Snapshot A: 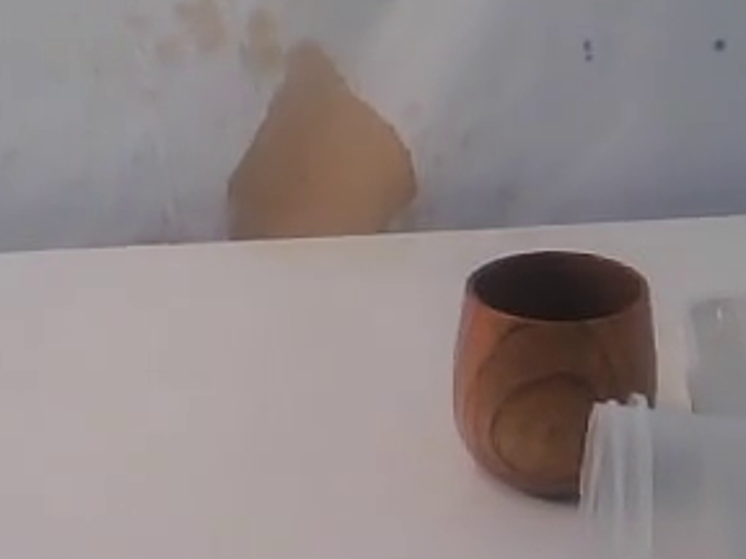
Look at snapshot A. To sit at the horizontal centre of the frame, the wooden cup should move left.
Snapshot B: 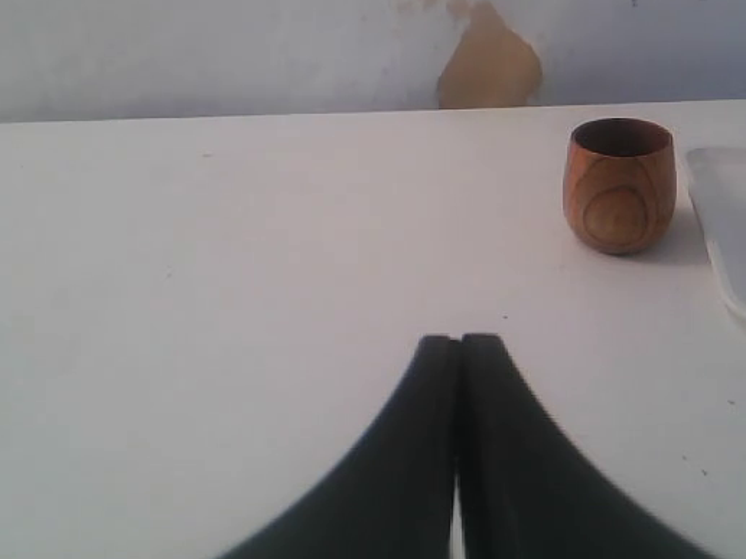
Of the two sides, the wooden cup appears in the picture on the right.
